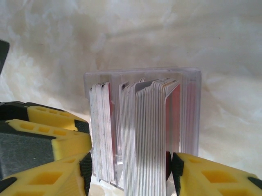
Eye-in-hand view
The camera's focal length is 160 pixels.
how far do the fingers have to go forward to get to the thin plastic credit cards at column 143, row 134 approx. 10 mm
